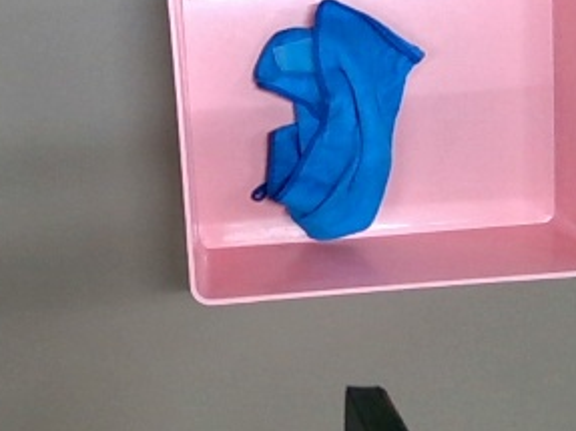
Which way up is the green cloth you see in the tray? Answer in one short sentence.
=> The cloth in the tray is blue, not green.
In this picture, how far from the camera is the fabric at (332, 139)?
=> 62.1 cm
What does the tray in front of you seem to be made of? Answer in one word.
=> Plastic
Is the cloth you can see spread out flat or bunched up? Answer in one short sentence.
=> The cloth is bunched up.
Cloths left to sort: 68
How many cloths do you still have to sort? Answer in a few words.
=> 68 cloths
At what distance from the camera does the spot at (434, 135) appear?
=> 66.4 cm
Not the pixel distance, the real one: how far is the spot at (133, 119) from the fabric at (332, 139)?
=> 16.1 cm
